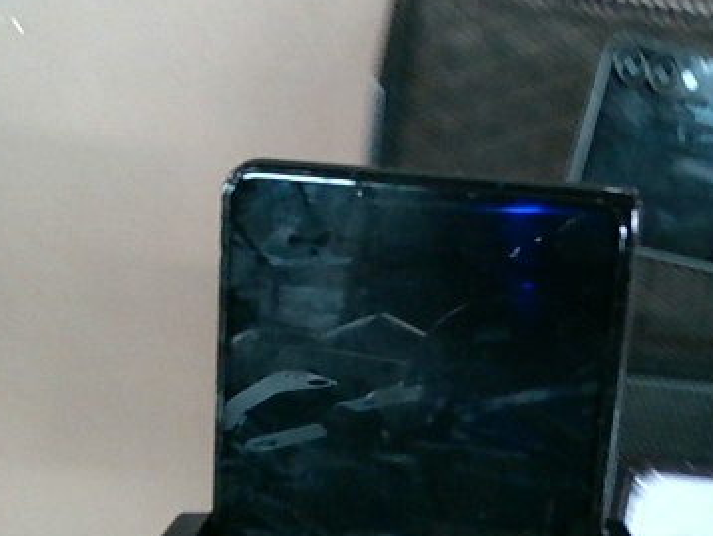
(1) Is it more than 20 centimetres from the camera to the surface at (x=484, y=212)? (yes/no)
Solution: No
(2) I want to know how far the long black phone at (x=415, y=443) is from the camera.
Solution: As far as I can tell, the long black phone at (x=415, y=443) is 13.3 centimetres from the camera.
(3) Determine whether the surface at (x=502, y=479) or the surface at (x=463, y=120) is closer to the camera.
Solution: The surface at (x=502, y=479) and the surface at (x=463, y=120) differ in depth, and the closer of them is the surface at (x=502, y=479).
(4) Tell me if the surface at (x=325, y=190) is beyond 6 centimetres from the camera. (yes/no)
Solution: Yes
